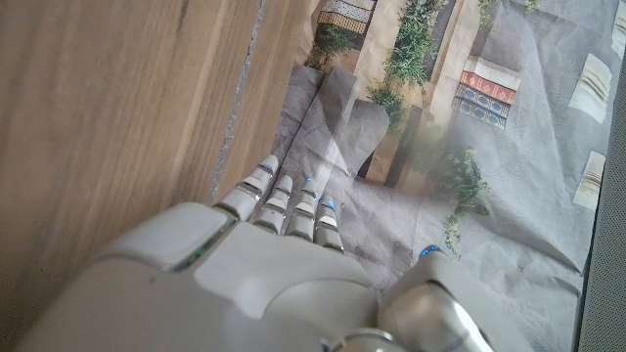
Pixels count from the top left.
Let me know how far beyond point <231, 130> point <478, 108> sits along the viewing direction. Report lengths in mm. 259 millimeters
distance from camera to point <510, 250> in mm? 551 millimeters
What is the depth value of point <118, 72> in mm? 116 millimeters
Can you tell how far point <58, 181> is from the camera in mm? 101 millimeters
